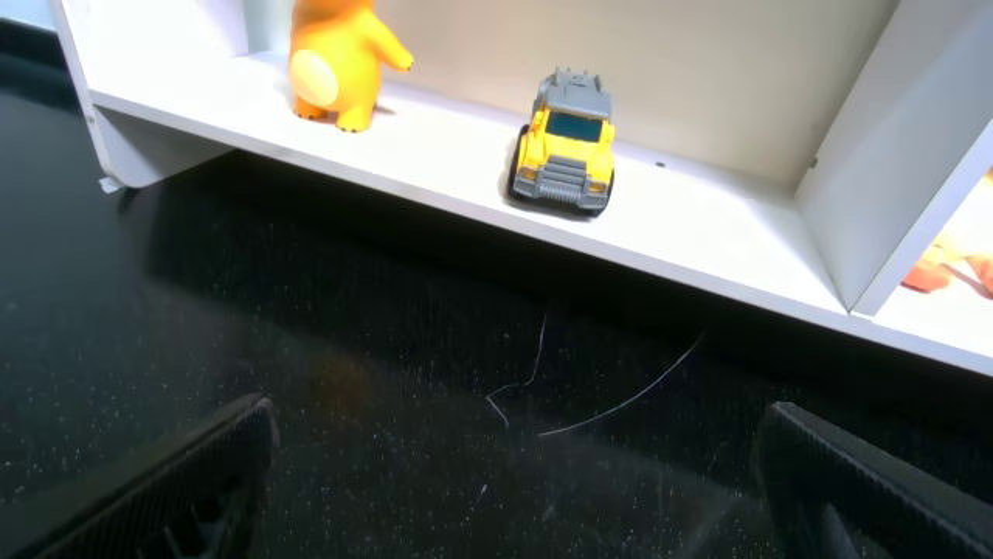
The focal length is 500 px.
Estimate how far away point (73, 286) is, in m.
0.327
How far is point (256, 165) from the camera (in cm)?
50.8
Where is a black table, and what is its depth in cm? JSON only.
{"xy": [311, 342], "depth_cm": 32.0}
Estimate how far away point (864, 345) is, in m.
0.406
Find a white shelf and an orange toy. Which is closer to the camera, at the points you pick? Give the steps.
White shelf: at (698, 256), depth ≈ 30.1 cm
Orange toy: at (339, 59), depth ≈ 34.2 cm
Comparison: 30.1 < 34.2
Closer: white shelf
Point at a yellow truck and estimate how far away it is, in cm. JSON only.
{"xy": [565, 143], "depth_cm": 29.1}
